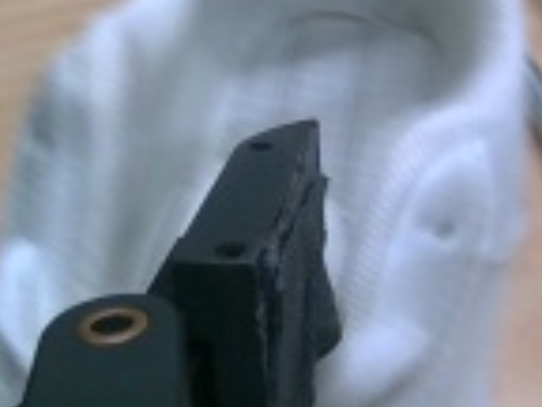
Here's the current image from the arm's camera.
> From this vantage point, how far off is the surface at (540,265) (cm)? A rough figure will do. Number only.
22
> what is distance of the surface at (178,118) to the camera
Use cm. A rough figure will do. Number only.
22
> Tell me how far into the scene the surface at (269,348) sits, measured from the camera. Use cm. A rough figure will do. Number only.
8
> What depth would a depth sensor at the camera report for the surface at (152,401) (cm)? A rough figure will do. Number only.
7
